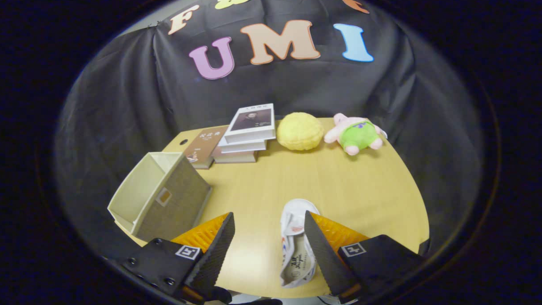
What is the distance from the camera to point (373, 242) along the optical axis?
0.06 meters

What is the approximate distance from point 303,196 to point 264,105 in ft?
1.79

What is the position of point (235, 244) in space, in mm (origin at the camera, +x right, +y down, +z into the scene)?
(-86, 251, 277)

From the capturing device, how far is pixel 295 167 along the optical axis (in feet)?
1.50

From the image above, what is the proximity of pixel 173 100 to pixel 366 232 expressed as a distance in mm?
1320

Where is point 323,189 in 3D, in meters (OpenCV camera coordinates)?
(0.145, 0.115, 0.370)

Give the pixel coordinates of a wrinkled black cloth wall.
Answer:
(117, 105)

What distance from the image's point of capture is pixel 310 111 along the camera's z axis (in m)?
0.80

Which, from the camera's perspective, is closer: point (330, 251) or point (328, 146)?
point (330, 251)

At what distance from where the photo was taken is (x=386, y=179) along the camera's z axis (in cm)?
33.6

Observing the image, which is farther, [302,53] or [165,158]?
[302,53]

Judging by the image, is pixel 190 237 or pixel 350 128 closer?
pixel 190 237

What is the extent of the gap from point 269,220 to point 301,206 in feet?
0.32

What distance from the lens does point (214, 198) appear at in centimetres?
40.4

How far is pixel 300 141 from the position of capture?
0.48 metres

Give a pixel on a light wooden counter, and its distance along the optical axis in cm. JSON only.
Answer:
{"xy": [348, 189], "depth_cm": 34.9}

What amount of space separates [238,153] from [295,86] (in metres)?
0.53

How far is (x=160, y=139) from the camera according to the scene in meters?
0.87

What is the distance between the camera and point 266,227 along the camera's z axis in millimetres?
309
